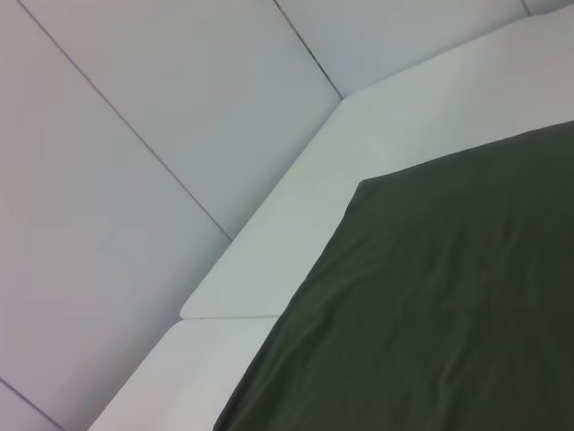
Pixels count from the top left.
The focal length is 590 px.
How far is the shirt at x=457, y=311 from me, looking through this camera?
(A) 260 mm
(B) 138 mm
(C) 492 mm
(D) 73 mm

(C)

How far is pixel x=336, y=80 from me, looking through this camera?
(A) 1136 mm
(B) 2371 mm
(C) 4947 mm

(A)

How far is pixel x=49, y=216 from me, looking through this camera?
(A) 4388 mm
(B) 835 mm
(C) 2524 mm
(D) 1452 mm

(B)

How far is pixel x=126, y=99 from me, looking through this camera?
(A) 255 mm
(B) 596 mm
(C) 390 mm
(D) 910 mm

(D)

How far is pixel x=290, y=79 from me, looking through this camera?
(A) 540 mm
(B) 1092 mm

(B)

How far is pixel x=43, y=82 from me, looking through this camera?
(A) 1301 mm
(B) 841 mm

(B)

